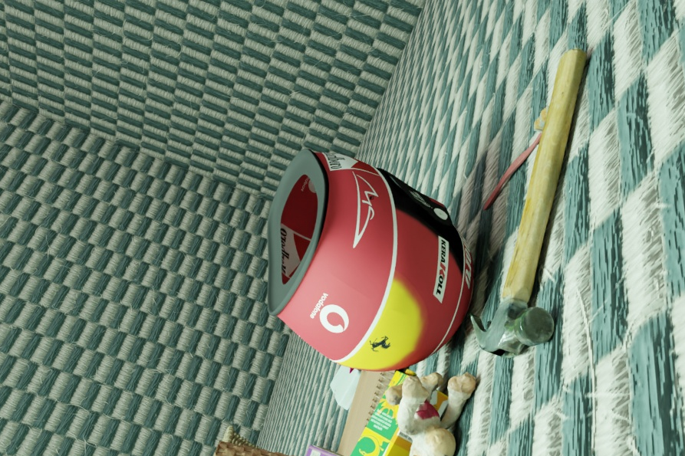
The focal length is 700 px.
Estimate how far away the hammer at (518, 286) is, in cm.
68.0
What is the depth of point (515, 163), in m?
0.81
